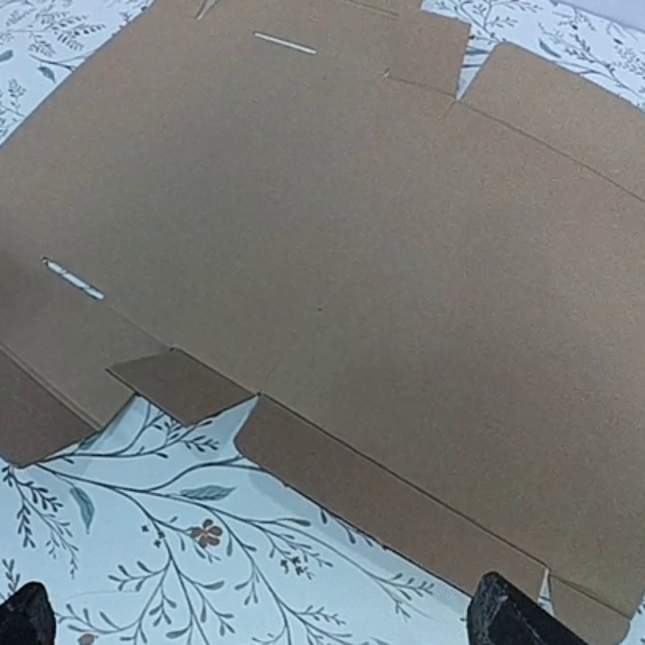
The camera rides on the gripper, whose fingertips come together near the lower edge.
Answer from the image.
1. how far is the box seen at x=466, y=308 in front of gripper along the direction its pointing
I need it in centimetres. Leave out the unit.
21.2
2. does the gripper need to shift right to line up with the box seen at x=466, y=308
yes
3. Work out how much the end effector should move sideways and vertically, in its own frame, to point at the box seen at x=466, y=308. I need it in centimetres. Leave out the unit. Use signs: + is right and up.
12.1, -2.4
